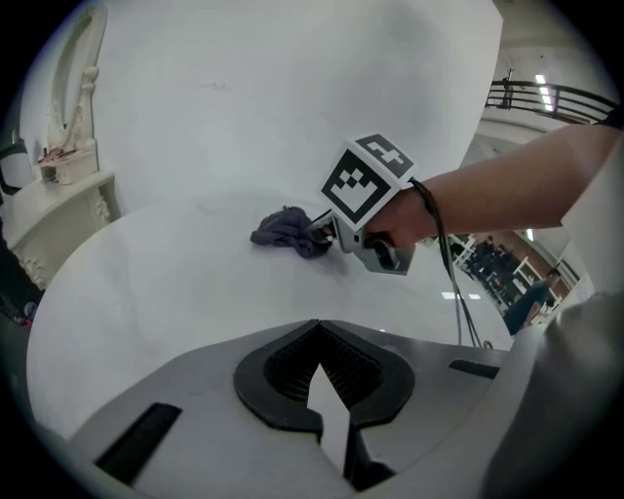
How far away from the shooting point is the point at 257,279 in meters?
0.182

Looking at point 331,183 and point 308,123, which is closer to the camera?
point 331,183

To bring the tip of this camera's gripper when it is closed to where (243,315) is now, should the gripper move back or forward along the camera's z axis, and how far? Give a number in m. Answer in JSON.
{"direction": "forward", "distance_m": 0.030}

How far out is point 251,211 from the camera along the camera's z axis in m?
0.301

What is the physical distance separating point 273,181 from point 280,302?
1.100 ft

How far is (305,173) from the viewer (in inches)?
14.89

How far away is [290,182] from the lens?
38.8cm

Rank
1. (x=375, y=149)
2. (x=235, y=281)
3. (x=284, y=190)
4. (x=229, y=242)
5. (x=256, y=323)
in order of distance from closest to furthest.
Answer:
(x=375, y=149) < (x=256, y=323) < (x=235, y=281) < (x=229, y=242) < (x=284, y=190)

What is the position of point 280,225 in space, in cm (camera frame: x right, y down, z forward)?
(-6.3, -3.6, 24.6)

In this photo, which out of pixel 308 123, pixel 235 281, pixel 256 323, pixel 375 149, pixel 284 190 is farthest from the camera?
pixel 284 190

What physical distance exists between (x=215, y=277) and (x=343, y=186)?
18.1 centimetres

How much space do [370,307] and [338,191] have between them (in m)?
0.169

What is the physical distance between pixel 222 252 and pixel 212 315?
0.313ft

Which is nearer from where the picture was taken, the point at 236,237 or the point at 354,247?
the point at 354,247

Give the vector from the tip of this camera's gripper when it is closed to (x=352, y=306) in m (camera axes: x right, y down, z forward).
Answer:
(0.041, 0.031, 0.087)

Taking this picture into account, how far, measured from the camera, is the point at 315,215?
1.232 ft

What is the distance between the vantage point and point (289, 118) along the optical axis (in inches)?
11.33

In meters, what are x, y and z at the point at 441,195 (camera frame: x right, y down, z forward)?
(0.115, -0.048, 0.110)

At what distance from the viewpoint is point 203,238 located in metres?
0.199

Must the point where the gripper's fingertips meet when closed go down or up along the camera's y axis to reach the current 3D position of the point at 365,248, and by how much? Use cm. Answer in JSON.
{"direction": "up", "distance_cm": 5.2}

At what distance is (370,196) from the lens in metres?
0.126

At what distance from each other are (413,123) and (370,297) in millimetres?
478

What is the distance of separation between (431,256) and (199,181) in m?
0.793

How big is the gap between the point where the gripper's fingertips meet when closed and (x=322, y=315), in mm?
70

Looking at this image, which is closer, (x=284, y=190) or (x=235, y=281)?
(x=235, y=281)

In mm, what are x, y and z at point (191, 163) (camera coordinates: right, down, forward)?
(-351, -235, 305)

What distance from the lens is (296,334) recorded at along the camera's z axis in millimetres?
82
